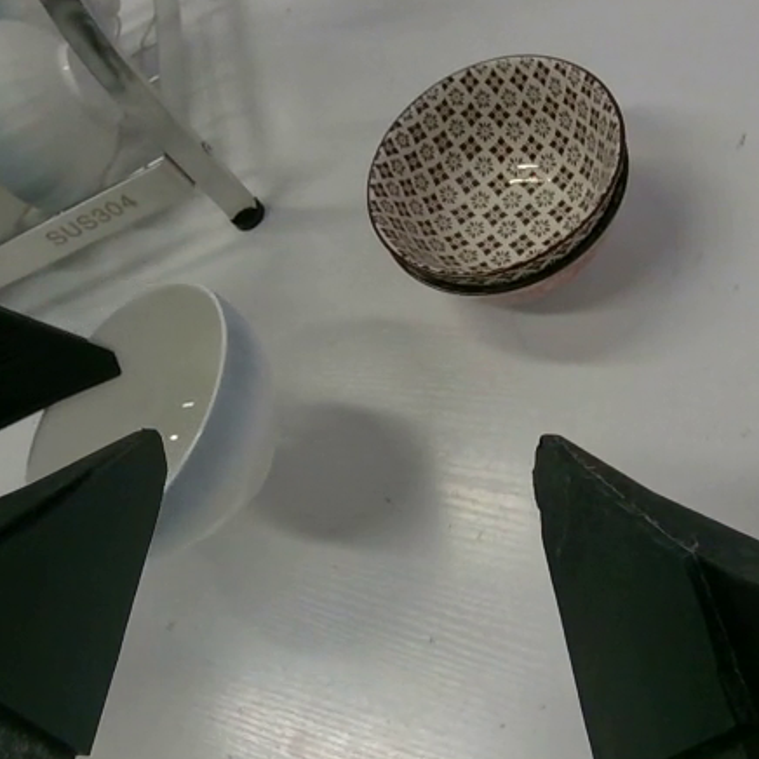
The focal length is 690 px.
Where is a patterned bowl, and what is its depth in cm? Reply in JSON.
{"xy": [497, 167], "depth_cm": 35.5}
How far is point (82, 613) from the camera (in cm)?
11.0
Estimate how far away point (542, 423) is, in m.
0.327
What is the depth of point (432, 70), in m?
0.441
